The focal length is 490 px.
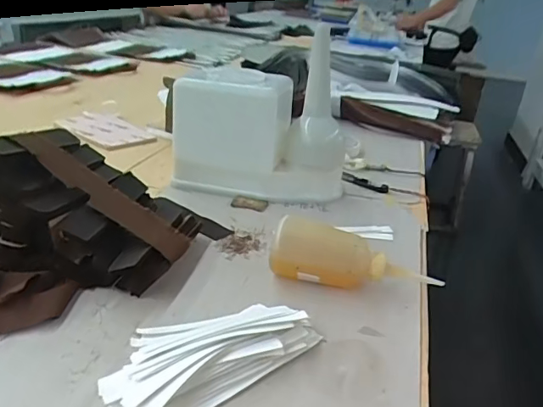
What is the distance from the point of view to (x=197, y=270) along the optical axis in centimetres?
53.1

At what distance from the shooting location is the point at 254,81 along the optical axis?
0.67 metres

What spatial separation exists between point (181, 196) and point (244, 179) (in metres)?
0.09

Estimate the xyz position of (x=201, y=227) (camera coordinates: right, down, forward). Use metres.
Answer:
(-0.086, 0.030, 0.600)

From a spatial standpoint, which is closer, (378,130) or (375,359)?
(375,359)

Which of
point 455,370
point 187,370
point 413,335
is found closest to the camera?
point 187,370

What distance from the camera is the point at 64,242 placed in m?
0.48

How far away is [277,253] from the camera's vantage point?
51.3 cm

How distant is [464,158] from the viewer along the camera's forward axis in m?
2.45

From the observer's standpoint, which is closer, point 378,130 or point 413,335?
point 413,335

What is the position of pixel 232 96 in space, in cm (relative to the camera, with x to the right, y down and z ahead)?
(-5.3, -14.7, 67.1)

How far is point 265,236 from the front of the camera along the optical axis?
2.011ft

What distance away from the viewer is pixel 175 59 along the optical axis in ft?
4.99

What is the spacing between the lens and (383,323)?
0.47m

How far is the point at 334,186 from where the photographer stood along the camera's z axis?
737 mm

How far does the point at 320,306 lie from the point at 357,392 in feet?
0.38

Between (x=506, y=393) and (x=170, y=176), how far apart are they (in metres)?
1.64

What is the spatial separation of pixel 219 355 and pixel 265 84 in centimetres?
39.5

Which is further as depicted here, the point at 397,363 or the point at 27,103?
the point at 27,103

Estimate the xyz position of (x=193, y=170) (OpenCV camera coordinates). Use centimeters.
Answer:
(-11.3, -4.8, 71.3)

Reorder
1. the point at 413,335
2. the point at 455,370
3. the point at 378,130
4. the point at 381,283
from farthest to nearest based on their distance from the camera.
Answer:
1. the point at 455,370
2. the point at 378,130
3. the point at 381,283
4. the point at 413,335

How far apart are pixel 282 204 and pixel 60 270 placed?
316mm

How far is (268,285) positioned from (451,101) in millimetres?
900
